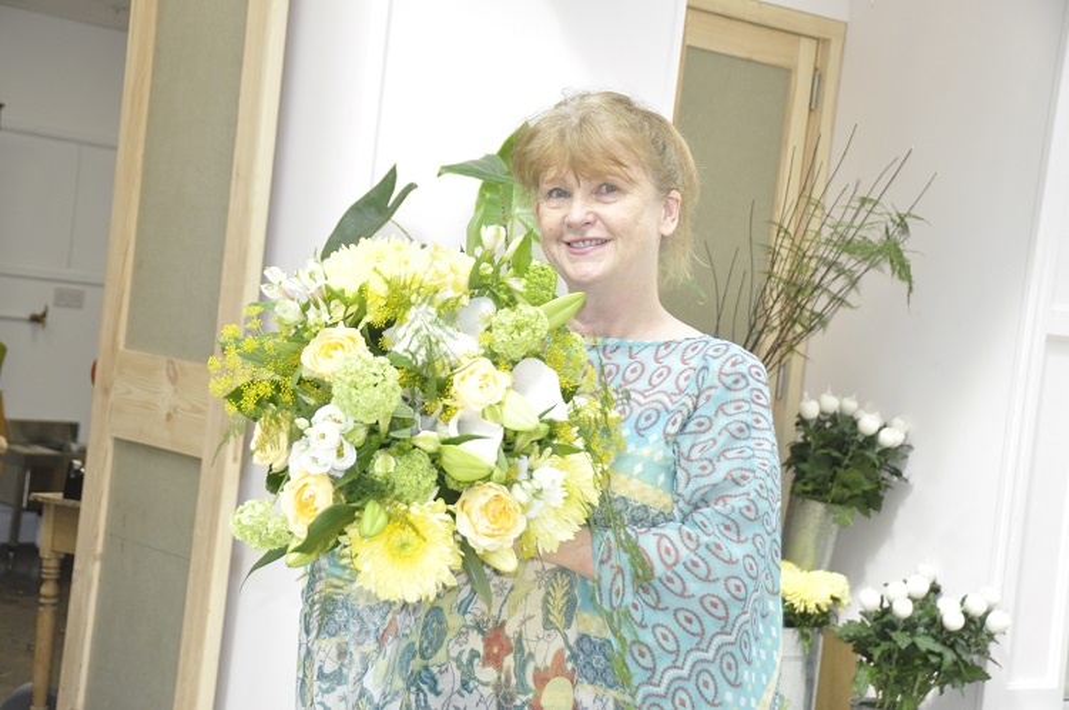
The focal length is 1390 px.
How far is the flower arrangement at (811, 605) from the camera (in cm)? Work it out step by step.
Opposite edges: (808, 569), (808, 649)
Physical size ≈ 22.7 cm
Size in pixels = 649 - 569 = 80 px
Depth = focal length × physical size / size in pixels = 1390 × 22.7 / 80 = 394.4 cm
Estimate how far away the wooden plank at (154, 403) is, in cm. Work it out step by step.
Opposite edges: (109, 393), (209, 413)
Physical size ≈ 21.1 cm
Size in pixels = √((209 - 109)² + (413 - 393)²) = 102 px
Depth = focal length × physical size / size in pixels = 1390 × 21.1 / 102 = 287.5 cm
